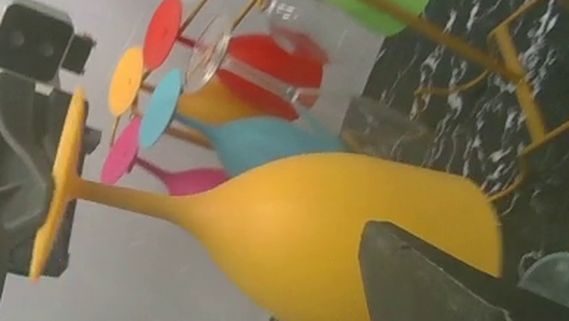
pixel column 18, row 86 depth from viewpoint: 32.5 centimeters.
farther from lens, pixel column 388, row 261 or pixel column 516, row 93: Pixel column 516, row 93.
farther from camera (pixel column 566, row 230 vs pixel column 435, row 180): Pixel column 566, row 230.
z offset pixel column 526, row 31 from pixel column 11, row 174: 41.5 centimeters.
Euclidean pixel column 516, row 93–pixel column 566, row 230: 16.3 centimeters.
